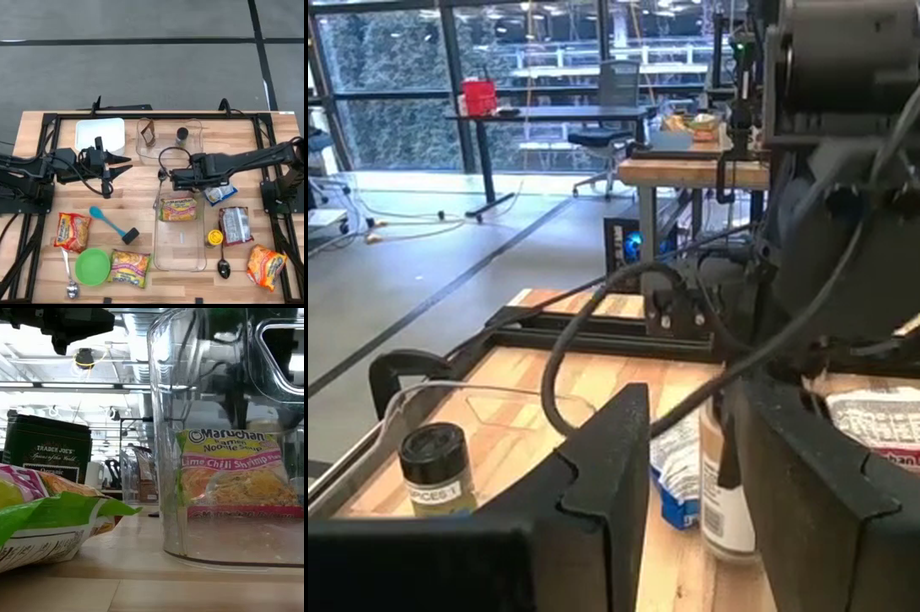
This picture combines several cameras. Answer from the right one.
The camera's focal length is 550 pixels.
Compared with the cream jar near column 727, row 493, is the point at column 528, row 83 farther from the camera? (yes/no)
Yes
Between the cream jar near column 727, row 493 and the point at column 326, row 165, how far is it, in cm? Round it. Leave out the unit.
586
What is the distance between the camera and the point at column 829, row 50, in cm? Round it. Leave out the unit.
25
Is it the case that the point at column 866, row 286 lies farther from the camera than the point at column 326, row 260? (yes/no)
No
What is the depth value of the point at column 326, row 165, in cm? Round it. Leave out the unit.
532
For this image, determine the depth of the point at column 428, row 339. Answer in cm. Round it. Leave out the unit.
269
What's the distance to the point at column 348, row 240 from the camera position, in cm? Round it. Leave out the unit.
428
